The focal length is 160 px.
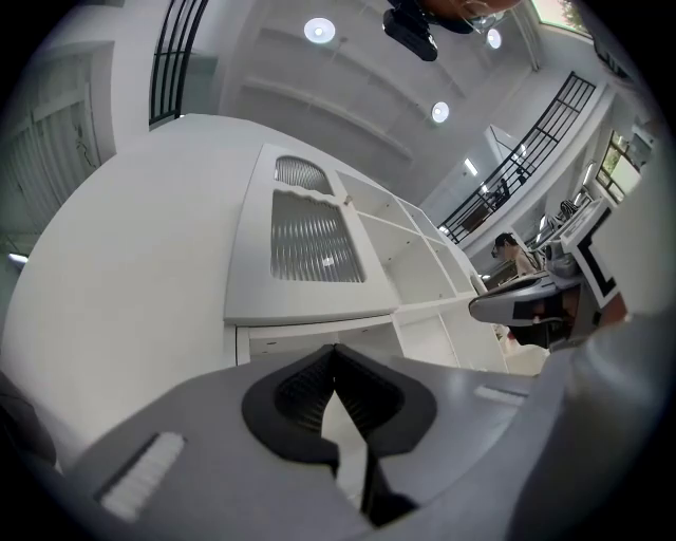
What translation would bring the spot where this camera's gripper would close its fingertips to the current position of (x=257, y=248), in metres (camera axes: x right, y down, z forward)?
(-0.130, -0.084, 0.120)

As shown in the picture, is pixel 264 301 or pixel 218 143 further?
pixel 218 143

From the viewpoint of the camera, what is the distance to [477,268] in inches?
174.47

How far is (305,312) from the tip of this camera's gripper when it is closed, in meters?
0.11

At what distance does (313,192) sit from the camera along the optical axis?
40.1cm

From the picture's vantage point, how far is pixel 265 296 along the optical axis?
197 mm

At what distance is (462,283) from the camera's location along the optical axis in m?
0.72

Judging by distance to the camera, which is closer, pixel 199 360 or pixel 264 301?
pixel 264 301

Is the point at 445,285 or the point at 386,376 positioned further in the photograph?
the point at 445,285

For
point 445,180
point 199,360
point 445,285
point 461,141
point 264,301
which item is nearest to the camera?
point 264,301

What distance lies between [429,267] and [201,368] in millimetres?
830

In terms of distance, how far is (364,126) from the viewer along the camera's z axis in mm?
3210

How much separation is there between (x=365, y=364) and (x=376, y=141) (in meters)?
4.99

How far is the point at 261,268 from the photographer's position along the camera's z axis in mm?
216

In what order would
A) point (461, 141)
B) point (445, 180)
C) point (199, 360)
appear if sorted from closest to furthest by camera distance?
point (199, 360) < point (461, 141) < point (445, 180)

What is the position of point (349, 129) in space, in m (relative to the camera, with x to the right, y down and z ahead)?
(0.330, -3.524, 3.269)

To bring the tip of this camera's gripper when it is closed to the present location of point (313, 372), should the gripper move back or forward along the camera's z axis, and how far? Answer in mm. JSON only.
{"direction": "back", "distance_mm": 28}

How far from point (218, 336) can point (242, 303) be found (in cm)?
26.8

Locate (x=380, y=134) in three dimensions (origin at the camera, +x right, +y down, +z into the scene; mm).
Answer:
(1177, -3526, 3384)

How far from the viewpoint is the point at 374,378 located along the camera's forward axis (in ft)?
0.23

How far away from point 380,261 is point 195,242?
30.26 inches

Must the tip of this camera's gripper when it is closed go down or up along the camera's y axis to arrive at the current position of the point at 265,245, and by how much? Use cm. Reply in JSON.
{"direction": "up", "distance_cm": 9.0}

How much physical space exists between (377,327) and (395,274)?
52.7cm

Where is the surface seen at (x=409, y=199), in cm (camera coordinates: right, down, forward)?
(248.4, -235.2, 487.6)

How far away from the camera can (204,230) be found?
45.6 centimetres

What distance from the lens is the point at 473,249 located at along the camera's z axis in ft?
12.46

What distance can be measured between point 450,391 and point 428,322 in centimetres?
86.1
